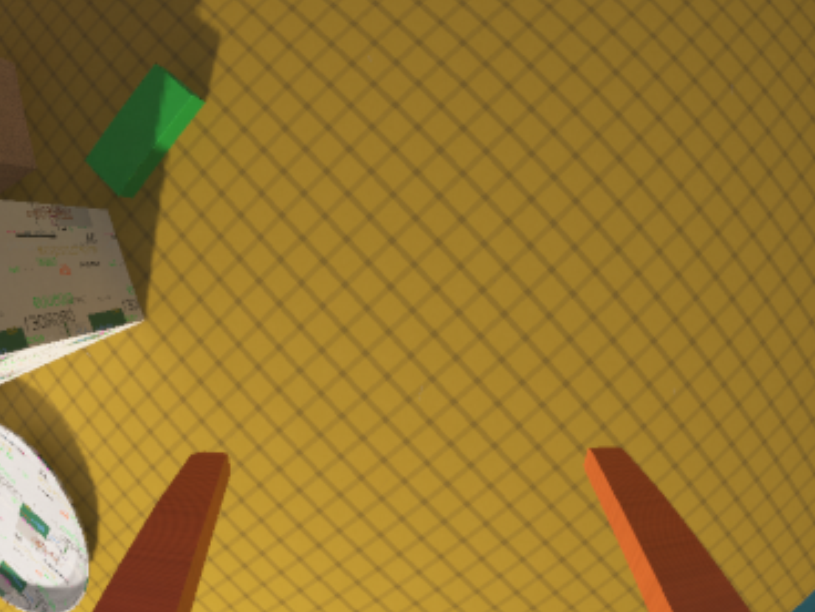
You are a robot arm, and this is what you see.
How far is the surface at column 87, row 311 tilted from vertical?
around 0°
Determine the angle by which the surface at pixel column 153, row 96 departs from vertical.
around 90°
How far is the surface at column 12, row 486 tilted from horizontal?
around 0°
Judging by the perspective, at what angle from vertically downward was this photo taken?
around 7°
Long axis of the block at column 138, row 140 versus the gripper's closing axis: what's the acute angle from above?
around 49°
